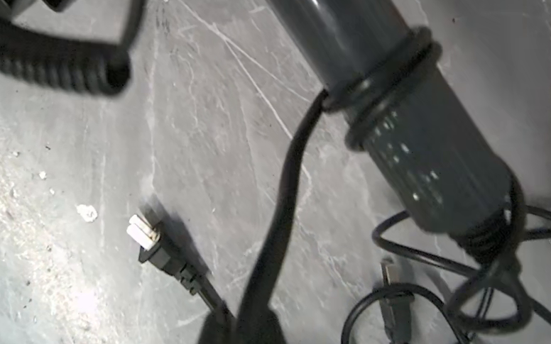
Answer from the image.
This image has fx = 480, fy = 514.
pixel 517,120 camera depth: 33 cm
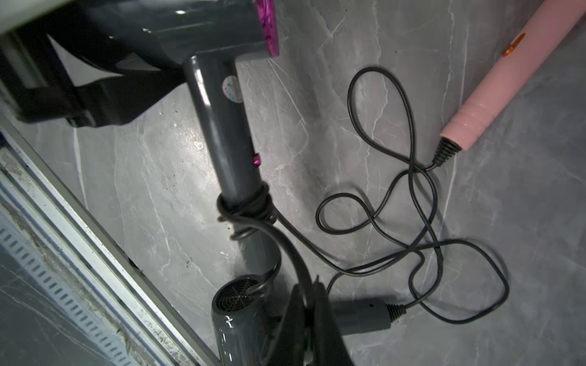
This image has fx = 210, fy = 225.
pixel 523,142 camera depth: 26 cm
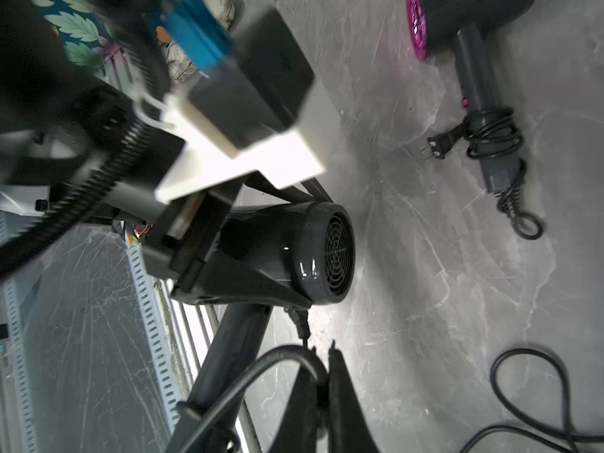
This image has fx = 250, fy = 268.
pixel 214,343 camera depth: 19 cm
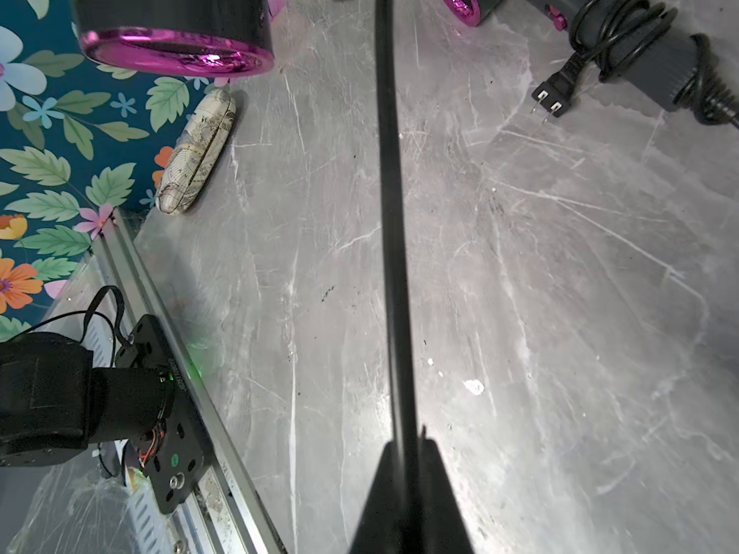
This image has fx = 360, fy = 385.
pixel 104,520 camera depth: 43 cm
